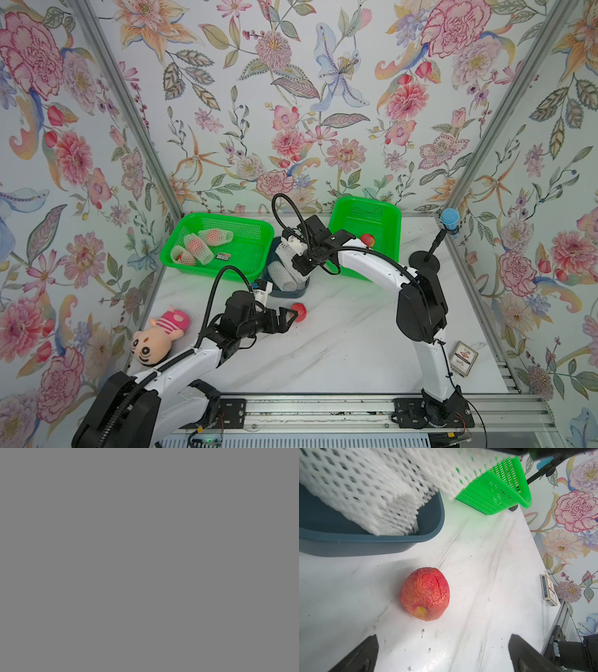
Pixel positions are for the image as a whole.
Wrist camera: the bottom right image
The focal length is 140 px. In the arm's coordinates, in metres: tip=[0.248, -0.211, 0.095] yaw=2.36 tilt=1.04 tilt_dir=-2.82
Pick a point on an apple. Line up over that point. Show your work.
Apple: pixel (424, 593)
Going straight down, the gripper lands at: (399, 637)
Error right in the image ~ -0.001 m
Error up in the image ~ 0.037 m
Image right, in the arm's axes = (cos(yaw), sin(yaw)) = (cos(2.36), sin(2.36)) = (-0.710, 0.704)
Image up, in the arm's axes = (-sin(yaw), cos(yaw)) = (-0.704, -0.710)
Move = error right * image right + error up * image up = -0.001 * (-0.710, 0.704) + 0.037 * (-0.704, -0.710) = (-0.025, -0.027) m
Target = tip + move = (0.248, -0.211) + (-0.025, -0.027) = (0.223, -0.238) m
Distance to move = sqrt((-0.025)**2 + (-0.027)**2) = 0.037 m
Lined up before the move (within 0.02 m)? 0.037 >= 0.02, so no
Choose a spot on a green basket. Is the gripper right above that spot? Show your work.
Green basket: pixel (500, 488)
Going straight down, the gripper lands at: (399, 637)
Error right in the image ~ 0.129 m
Error up in the image ~ 0.231 m
Image right, in the arm's axes = (cos(yaw), sin(yaw)) = (cos(2.36), sin(2.36)) = (-0.710, 0.704)
Image up, in the arm's axes = (-sin(yaw), cos(yaw)) = (-0.704, -0.710)
Move = error right * image right + error up * image up = 0.129 * (-0.710, 0.704) + 0.231 * (-0.704, -0.710) = (-0.254, -0.073) m
Target = tip + move = (0.248, -0.211) + (-0.254, -0.073) = (-0.006, -0.284) m
Distance to move = sqrt((-0.254)**2 + (-0.073)**2) = 0.264 m
Lined up (within 0.02 m)? 0.264 >= 0.02, so no
